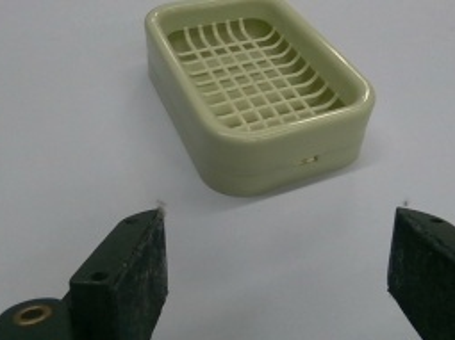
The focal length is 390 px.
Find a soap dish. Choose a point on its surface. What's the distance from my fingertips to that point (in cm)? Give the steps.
Where the fingertips would meet: at (272, 239), depth ≈ 11.4 cm
Soap dish: at (259, 91), depth ≈ 19.9 cm
Ahead = object depth − fingertip depth = 19.9 − 11.4 = 8.5 cm
Right of the fingertips ≈ 0.1 cm
Down from the fingertips ≈ -7.0 cm
Total distance = √(ahead² + right² + down²) = √(8.5² + 0.1² + (-7.0)²) = 11.0 cm
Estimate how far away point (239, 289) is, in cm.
14.9
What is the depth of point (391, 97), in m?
0.232
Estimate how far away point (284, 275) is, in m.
0.155
